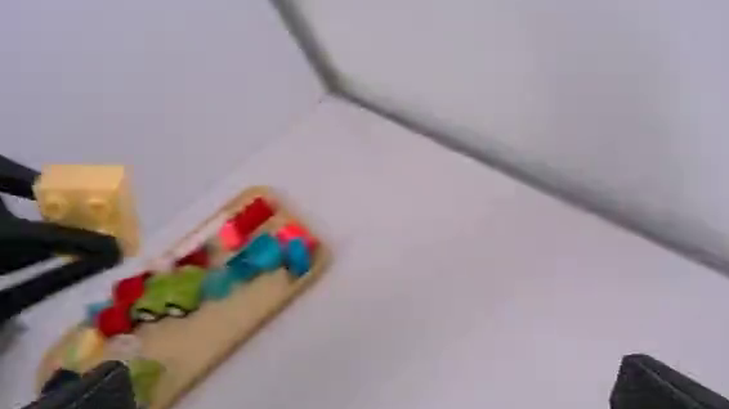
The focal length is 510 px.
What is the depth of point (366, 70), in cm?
74.0
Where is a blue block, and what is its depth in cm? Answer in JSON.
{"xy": [298, 256], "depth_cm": 54.0}
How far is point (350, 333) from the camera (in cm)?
46.9
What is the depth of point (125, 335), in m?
0.625
